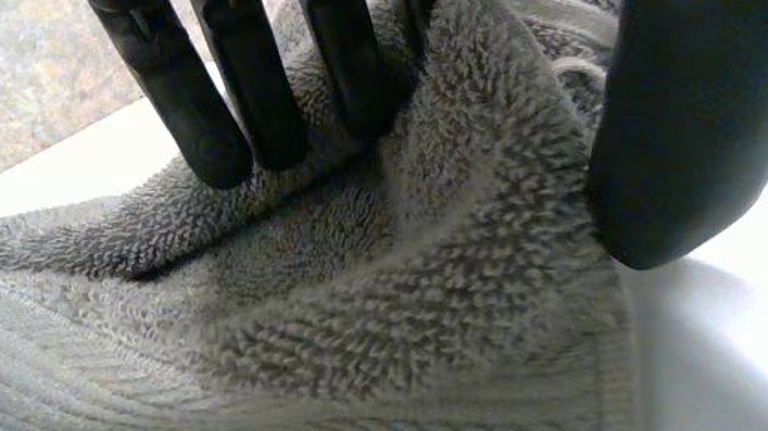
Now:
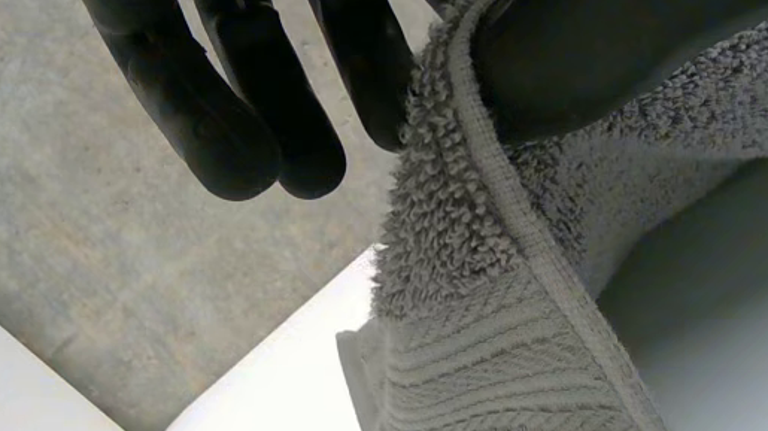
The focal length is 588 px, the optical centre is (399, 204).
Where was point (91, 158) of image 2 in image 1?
out of view
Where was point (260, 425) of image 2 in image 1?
out of view
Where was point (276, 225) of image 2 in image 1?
[17, 59]
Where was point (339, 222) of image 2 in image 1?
[95, 73]
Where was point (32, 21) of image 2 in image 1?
out of view
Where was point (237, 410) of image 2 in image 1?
out of view
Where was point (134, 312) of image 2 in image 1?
out of view
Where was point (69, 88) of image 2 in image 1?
out of view
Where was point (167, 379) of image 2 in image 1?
out of view
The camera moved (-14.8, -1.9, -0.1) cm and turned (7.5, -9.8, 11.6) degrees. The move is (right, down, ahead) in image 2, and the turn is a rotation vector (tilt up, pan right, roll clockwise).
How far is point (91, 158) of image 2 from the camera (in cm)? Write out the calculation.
Same point in image 1: out of view, so can't triangulate
Depth ≈ 57.2 cm
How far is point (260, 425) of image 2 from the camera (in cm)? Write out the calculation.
Same point in image 1: out of view, so can't triangulate
Depth ≈ 47.9 cm
